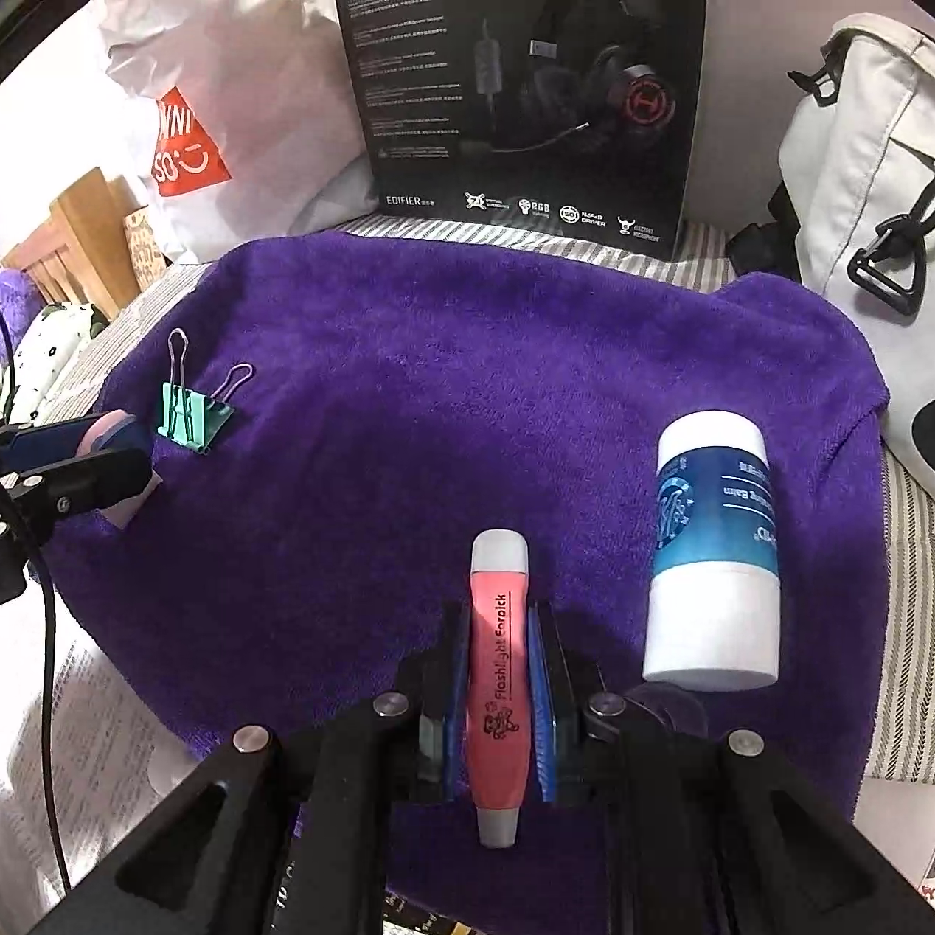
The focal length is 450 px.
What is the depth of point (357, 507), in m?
0.151
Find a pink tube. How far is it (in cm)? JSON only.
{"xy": [495, 714], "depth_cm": 10.0}
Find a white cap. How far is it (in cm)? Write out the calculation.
Pixel: (499, 551)
Endpoints: (472, 550), (527, 551)
Size in the image = sqrt((527 - 472)**2 + (551 - 550)**2) = 55 px
Real size ~ 1.6 cm
Distance = focal length * real size / size in the image = 450 * 1.6 / 55 = 13.1 cm
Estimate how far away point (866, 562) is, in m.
0.099
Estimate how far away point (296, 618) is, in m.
0.133
